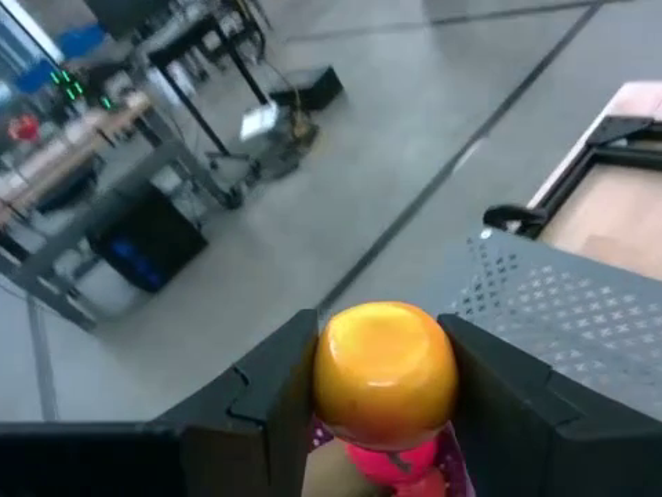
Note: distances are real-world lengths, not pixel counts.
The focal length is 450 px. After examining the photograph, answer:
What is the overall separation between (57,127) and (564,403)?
3295 mm

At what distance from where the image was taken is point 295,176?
291.7cm

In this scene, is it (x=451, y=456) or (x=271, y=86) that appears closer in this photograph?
(x=451, y=456)

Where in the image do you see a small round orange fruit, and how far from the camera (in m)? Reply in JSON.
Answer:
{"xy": [385, 372], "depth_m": 0.078}

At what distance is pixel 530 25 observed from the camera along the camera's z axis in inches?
106.74

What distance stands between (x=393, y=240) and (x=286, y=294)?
0.576 m

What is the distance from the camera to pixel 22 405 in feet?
8.664

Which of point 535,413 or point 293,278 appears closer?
point 535,413

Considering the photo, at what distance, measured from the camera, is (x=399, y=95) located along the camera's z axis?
115.69 inches

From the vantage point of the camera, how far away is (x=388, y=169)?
2438 mm

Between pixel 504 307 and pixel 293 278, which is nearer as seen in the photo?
pixel 504 307

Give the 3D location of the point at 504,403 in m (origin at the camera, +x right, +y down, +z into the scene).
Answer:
(0.028, 0.025, 0.071)

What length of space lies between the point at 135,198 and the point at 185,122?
158.0 cm

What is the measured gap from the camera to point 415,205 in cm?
211.7

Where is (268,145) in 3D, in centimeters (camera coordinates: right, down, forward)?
(-46.2, -75.6, 330.5)

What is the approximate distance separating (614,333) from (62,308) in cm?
312.7

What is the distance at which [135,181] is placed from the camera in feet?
8.903

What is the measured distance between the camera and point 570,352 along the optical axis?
1.002ft
